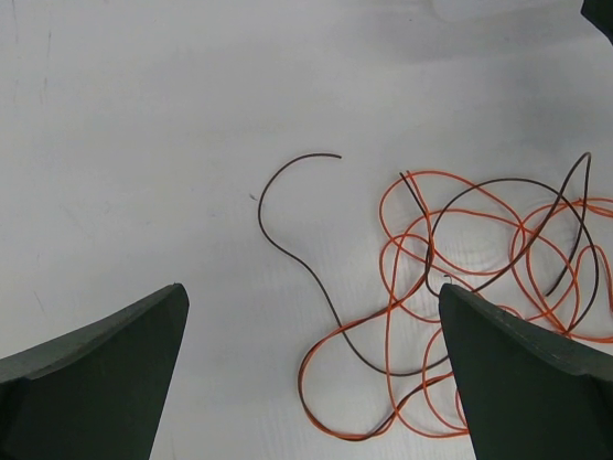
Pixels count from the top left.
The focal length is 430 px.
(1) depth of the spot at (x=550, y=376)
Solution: 7.7 centimeters
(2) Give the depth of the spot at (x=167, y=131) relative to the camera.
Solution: 34.2 centimeters
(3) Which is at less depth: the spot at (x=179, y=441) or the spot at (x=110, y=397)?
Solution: the spot at (x=110, y=397)
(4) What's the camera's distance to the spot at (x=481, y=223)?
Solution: 31.1 centimeters
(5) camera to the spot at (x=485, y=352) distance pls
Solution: 10.7 centimeters
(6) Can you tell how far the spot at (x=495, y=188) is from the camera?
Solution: 31.3 centimeters
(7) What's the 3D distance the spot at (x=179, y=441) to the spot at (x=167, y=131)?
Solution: 23.4 centimeters
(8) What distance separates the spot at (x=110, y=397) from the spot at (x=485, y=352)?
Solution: 9.0 centimeters
